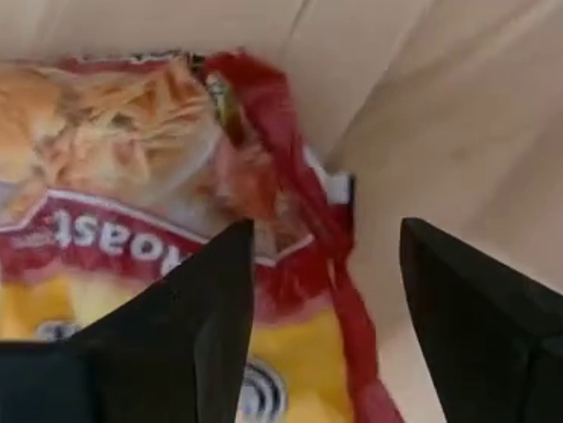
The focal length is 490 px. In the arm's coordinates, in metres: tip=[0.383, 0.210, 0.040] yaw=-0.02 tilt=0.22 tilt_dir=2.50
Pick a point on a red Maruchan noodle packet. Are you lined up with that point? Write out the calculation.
Red Maruchan noodle packet: at (113, 154)
Where the gripper would land: (342, 198)
Offset right in the image ≈ -0.051 m
Offset up in the image ≈ 0.016 m
Image right, in the arm's axes = (cos(yaw), sin(yaw)) = (cos(-0.02), sin(-0.02)) = (1.000, -0.020)
Image up, in the arm's axes = (-sin(yaw), cos(yaw)) = (0.020, 1.000)
Move = offset right × image right + offset up × image up = -0.051 × (1.000, -0.020) + 0.016 × (0.020, 1.000) = (-0.051, 0.017) m
Target = tip + move = (0.383, 0.210) + (-0.051, 0.017) = (0.332, 0.227) m
Distance to move = √((-0.051)² + 0.017²) = 0.054 m
Lined up (within 0.02 m)? 0.054 ≥ 0.02, so no
